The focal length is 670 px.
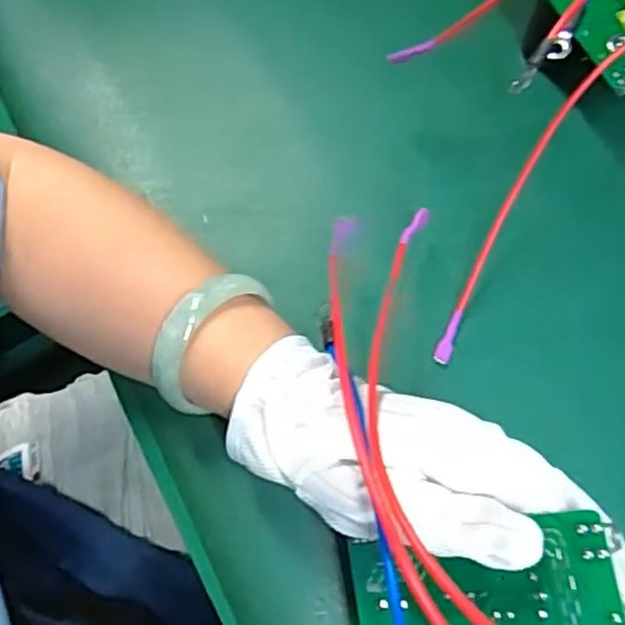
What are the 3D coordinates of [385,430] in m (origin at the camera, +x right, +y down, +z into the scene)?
(0.028, 0.045, 0.258)

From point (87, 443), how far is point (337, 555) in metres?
0.203

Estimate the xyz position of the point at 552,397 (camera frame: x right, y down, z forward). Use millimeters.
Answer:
(130, 46, 357)

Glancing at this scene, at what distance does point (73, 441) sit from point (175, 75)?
0.834ft

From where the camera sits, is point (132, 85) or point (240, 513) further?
point (132, 85)

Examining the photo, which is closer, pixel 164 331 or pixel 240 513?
pixel 164 331

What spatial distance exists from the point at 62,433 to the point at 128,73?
0.247m

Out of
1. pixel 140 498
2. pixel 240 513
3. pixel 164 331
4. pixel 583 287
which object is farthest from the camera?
pixel 140 498

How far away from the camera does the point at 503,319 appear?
0.365 meters

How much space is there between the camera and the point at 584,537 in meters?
0.226

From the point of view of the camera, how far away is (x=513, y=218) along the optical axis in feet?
1.226

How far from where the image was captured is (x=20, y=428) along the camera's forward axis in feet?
1.593

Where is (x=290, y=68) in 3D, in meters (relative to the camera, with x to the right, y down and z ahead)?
(-0.014, -0.164, 0.446)

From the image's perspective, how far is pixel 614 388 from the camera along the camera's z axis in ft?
1.177

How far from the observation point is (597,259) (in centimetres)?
37.4

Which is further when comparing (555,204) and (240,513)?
(555,204)

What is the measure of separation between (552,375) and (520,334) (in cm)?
2.8

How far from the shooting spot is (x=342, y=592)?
1.056 ft

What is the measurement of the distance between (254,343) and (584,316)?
0.620 feet

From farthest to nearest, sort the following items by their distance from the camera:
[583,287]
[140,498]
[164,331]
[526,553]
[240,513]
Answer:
[140,498] > [583,287] > [240,513] > [164,331] > [526,553]

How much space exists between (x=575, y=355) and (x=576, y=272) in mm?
47

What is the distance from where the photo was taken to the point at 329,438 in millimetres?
264

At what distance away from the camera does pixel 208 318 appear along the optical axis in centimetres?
30.3
